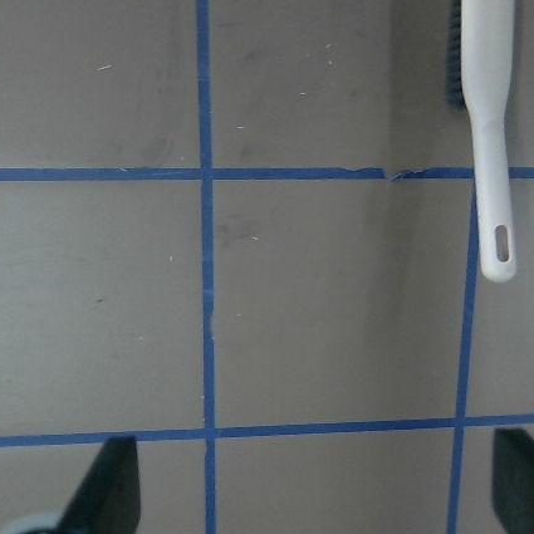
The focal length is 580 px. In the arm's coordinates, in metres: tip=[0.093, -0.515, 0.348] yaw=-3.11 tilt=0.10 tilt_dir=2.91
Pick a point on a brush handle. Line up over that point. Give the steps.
Brush handle: pixel (484, 1)
Going straight down, the gripper lands at: (245, 250)
Error right in the image ≈ 0.179 m
Error up in the image ≈ 0.189 m
Image right, in the arm's axes = (cos(yaw), sin(yaw)) = (cos(-3.11), sin(-3.11)) = (-1.000, -0.032)
Image up, in the arm's axes = (-sin(yaw), cos(yaw)) = (0.032, -1.000)
Move = error right × image right + error up × image up = 0.179 × (-1.000, -0.032) + 0.189 × (0.032, -1.000) = (-0.173, -0.195) m
Target = tip + move = (0.093, -0.515) + (-0.173, -0.195) = (-0.080, -0.710) m
Distance to move = √((-0.173)² + (-0.195)²) = 0.261 m
Already lined up (within 0.02 m)? 0.261 ≥ 0.02, so no
